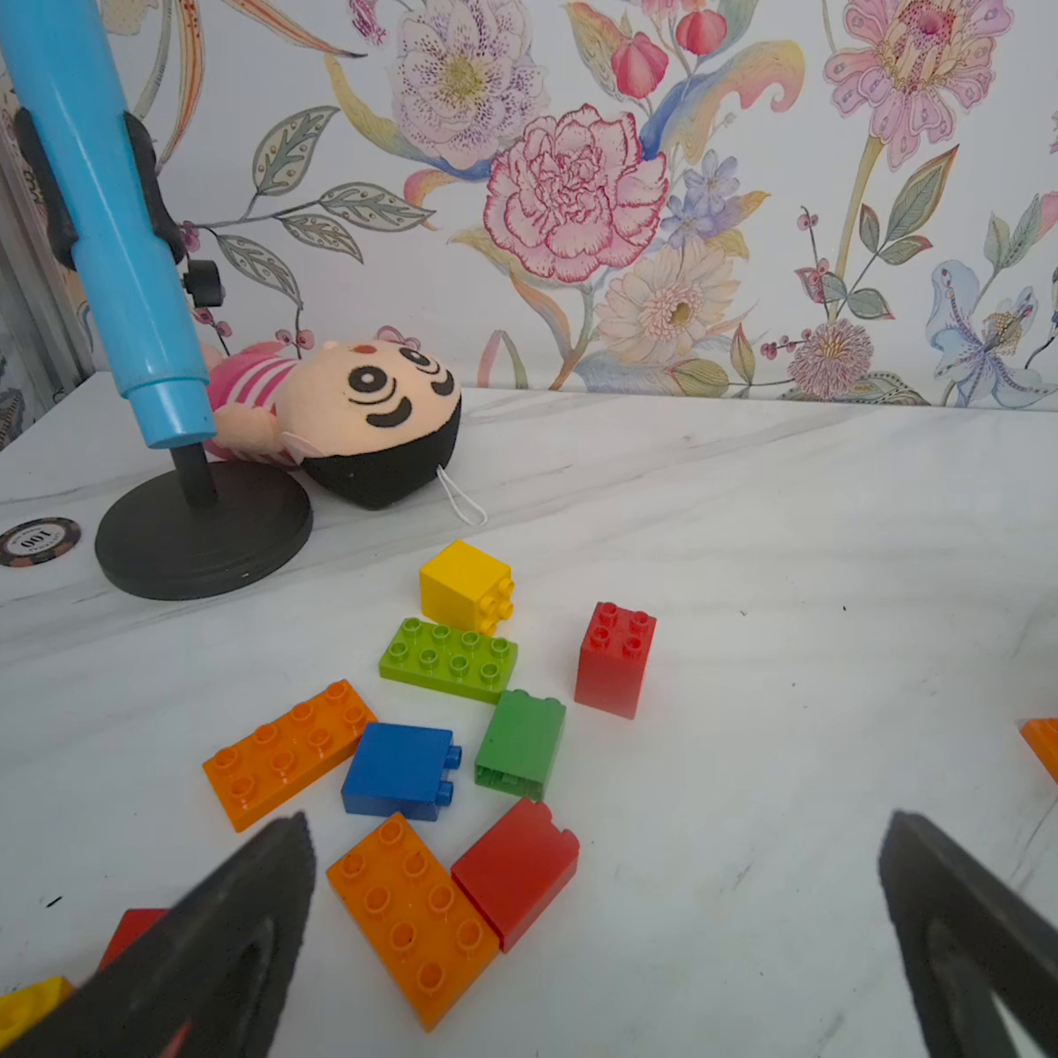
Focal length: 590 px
The maximum extent of the orange lego brick @ x=422, y=923 is roughly 63 mm.
In camera coordinates, the black stand @ x=211, y=523 has a depth of 346 mm.
The breadth of the blue brick @ x=405, y=758 is about 38 mm.
